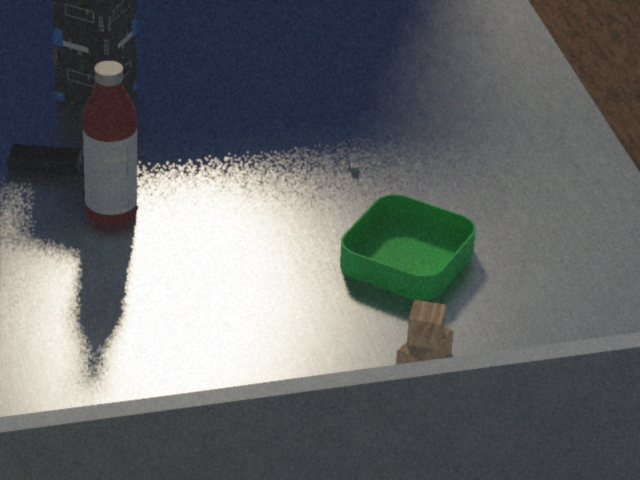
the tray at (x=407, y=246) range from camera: 7.9 ft.
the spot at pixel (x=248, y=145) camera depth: 8.4 ft.
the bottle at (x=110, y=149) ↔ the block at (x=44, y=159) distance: 0.5 ft.
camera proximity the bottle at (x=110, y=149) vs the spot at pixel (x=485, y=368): The spot at pixel (x=485, y=368).
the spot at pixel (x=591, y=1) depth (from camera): 13.5 ft.
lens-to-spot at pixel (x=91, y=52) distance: 8.4 ft.
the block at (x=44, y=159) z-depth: 8.2 ft.
